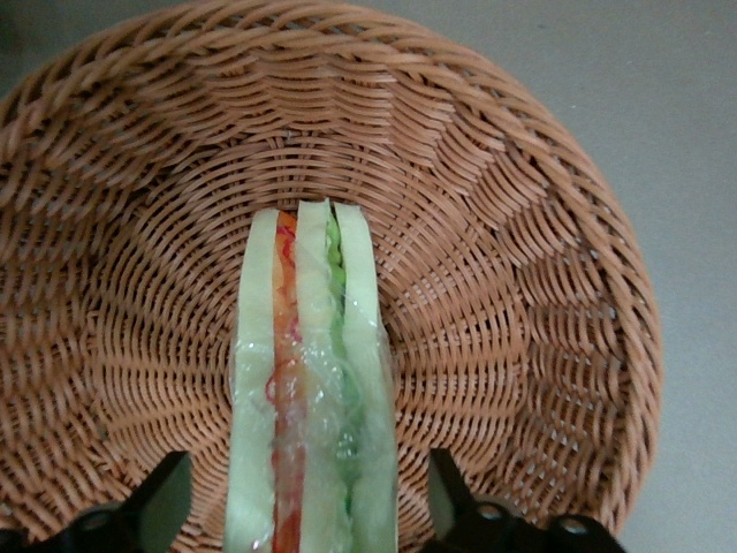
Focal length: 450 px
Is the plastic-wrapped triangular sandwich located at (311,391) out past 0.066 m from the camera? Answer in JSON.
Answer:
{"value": true}
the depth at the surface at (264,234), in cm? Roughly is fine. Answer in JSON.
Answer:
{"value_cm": 18}
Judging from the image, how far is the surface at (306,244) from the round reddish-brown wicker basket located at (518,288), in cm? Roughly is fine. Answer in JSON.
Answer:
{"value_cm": 10}
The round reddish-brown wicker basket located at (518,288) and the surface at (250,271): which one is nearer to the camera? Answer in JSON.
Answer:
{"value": "surface at (250,271)"}
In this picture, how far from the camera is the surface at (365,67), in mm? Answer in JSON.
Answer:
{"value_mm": 162}
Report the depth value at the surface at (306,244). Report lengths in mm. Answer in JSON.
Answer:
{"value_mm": 174}
